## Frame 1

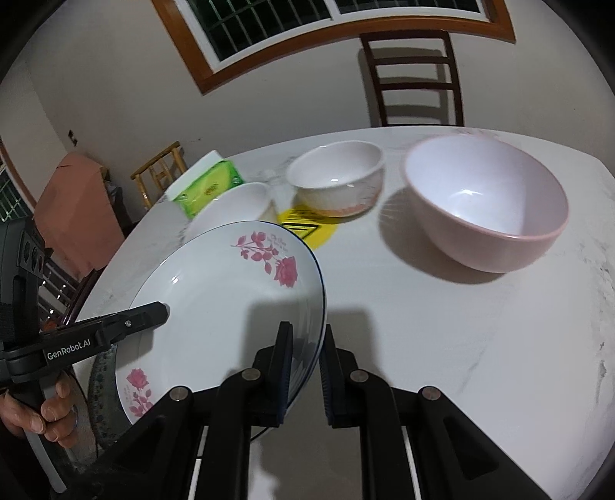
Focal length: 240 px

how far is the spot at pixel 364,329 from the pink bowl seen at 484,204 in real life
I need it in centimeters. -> 19 centimetres.
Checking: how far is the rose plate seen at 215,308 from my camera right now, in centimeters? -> 17 centimetres.
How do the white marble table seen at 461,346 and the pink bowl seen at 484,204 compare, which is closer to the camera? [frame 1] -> The white marble table.
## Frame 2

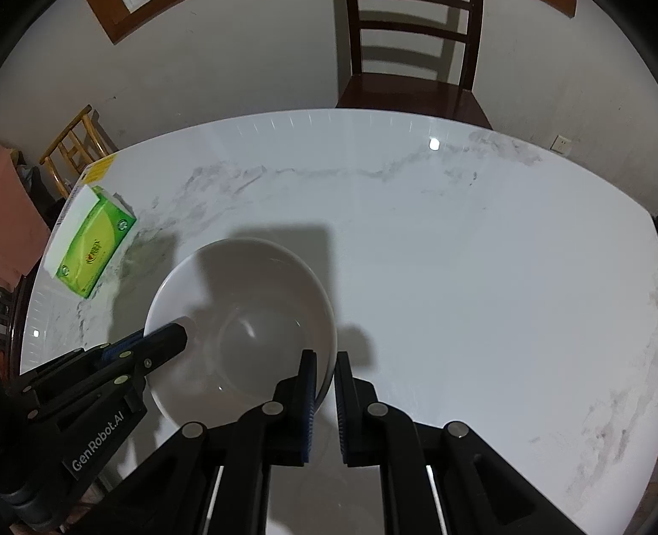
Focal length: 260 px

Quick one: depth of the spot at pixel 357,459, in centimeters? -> 6 centimetres.
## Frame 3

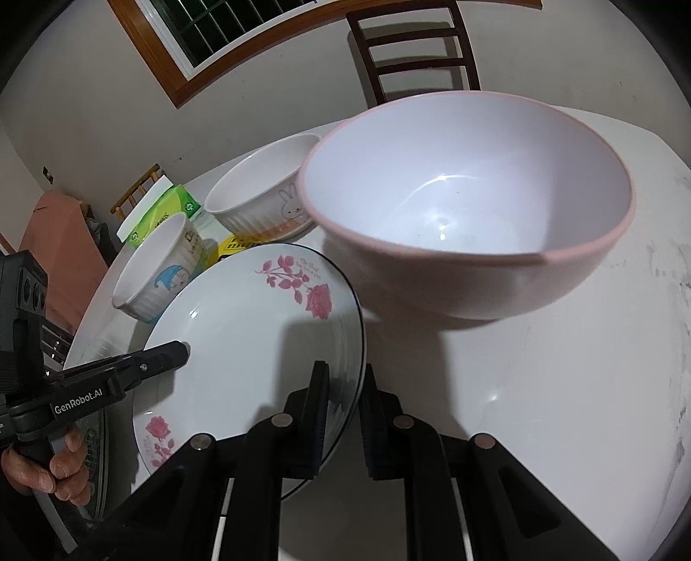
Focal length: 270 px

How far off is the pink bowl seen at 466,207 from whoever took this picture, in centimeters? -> 16 centimetres.
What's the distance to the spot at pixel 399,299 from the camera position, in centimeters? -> 15 centimetres.
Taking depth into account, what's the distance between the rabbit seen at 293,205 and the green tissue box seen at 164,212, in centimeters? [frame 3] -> 31 centimetres.
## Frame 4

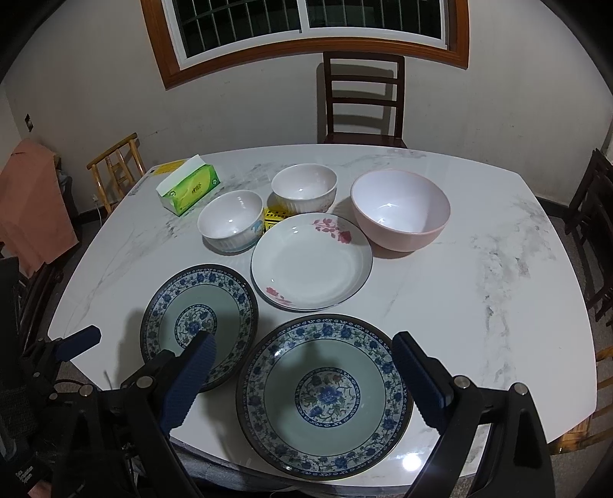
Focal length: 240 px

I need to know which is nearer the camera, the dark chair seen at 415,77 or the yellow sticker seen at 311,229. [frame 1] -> The yellow sticker.
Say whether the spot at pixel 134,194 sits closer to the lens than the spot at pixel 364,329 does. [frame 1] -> No.
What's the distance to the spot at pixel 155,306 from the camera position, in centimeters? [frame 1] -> 16 centimetres.
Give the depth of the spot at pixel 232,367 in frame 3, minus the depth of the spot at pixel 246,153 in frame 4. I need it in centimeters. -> -46 centimetres.
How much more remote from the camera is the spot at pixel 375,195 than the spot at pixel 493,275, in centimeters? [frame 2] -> 4 centimetres.
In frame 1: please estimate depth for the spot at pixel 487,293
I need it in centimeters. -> 16 centimetres.
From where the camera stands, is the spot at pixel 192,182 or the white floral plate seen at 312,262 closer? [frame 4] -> The white floral plate seen at 312,262.
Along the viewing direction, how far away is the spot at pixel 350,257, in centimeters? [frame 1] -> 23 centimetres.
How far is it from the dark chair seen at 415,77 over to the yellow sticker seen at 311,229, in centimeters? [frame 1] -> 94 centimetres.
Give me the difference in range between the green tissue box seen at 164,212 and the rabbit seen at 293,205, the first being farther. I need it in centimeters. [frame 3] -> 16 centimetres.
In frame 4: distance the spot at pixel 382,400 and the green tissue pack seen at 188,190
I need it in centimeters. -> 53 centimetres.
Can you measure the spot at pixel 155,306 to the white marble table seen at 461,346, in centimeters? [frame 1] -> 24 centimetres.
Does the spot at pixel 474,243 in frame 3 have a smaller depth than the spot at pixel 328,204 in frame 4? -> Yes.
